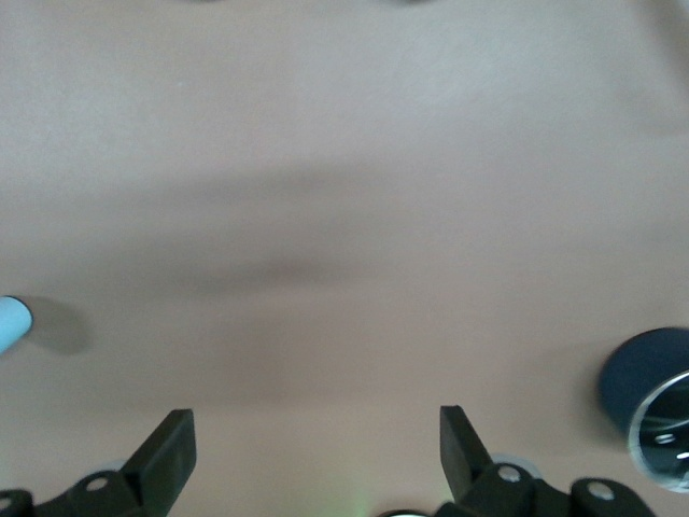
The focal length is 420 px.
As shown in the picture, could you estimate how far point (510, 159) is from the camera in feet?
1.48

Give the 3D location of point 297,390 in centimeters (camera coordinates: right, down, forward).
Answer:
(-6.8, 17.8, 56.9)

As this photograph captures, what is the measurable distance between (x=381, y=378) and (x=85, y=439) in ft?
1.52

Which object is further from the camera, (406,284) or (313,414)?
(313,414)

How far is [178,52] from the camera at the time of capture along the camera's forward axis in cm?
43.9

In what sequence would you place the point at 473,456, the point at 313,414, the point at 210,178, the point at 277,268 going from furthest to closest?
the point at 313,414, the point at 277,268, the point at 210,178, the point at 473,456

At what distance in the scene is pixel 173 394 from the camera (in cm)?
58.6

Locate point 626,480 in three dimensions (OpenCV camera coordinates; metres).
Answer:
(0.394, 0.312, 0.583)

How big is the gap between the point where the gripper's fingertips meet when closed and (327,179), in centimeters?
34.3

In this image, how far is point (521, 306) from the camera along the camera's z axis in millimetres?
507

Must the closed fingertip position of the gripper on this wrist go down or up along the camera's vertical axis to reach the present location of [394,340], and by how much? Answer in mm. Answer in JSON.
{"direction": "down", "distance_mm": 44}

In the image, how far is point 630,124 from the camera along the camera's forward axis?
1.414 feet

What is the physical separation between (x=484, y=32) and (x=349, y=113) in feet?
0.51

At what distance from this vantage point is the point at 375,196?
18.69 inches

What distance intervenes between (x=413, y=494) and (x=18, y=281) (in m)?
0.63

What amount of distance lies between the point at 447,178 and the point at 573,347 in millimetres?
271

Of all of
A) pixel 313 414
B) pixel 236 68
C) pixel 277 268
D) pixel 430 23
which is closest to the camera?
pixel 430 23

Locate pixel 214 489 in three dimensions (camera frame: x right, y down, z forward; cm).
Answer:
(-20.5, 35.6, 64.1)

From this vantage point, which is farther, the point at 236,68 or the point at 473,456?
the point at 236,68

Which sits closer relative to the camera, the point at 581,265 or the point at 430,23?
the point at 430,23

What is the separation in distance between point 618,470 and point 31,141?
0.87m

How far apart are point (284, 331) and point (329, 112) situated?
0.27 meters

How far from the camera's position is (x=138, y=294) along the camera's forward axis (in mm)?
537

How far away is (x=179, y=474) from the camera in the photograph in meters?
0.13

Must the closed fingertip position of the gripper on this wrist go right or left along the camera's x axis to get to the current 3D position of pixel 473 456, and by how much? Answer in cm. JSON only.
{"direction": "right", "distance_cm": 4.6}

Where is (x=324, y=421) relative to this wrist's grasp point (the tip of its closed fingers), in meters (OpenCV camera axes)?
(-0.021, 0.167, 0.419)

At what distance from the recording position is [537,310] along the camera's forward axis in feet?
1.66
